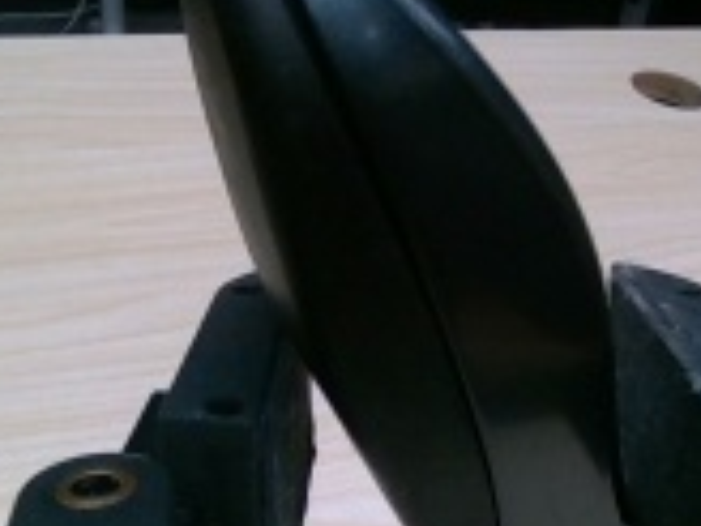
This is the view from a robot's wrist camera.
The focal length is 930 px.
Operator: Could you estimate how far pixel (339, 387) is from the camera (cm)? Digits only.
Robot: 9.2
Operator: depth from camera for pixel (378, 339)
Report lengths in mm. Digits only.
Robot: 88
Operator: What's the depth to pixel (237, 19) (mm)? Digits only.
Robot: 81
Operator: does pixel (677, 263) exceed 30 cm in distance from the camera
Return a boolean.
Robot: true
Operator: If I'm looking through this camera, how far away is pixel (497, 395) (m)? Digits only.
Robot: 0.089
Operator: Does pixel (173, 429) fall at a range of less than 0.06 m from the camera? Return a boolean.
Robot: false
